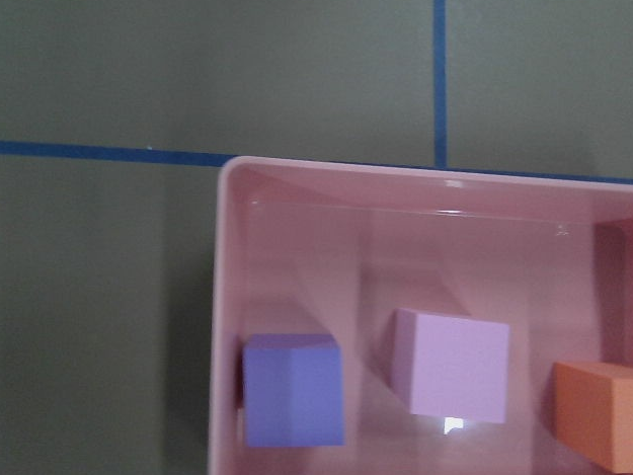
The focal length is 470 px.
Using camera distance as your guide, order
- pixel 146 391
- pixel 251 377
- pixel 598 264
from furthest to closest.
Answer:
pixel 598 264 → pixel 146 391 → pixel 251 377

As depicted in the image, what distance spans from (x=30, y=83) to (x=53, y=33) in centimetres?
4.2

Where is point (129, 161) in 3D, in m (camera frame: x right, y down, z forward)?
(-0.142, -0.058, 0.356)

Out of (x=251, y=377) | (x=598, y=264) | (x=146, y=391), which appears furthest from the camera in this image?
(x=598, y=264)

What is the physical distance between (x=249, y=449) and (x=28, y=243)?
0.225m

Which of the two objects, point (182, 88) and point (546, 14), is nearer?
point (182, 88)

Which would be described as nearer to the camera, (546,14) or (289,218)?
(289,218)

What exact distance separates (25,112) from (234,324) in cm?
22.8

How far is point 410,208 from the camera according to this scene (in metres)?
0.364

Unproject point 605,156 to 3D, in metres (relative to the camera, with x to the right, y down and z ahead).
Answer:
(0.237, -0.067, 0.387)

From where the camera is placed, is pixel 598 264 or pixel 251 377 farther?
pixel 598 264

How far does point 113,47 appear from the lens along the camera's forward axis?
0.360 meters

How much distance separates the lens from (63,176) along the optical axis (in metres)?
0.352

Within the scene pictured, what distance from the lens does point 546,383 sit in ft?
1.218

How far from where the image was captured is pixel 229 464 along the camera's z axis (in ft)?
1.014

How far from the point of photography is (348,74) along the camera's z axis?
0.374 metres

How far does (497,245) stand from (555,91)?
5.40 inches

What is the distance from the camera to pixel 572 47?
389mm

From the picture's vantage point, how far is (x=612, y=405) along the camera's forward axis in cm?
31.0

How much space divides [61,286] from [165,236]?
3.32 inches

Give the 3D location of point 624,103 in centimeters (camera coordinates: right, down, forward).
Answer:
(25.6, -11.1, 39.0)

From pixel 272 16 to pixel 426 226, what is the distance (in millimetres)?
205

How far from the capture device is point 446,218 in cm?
37.2
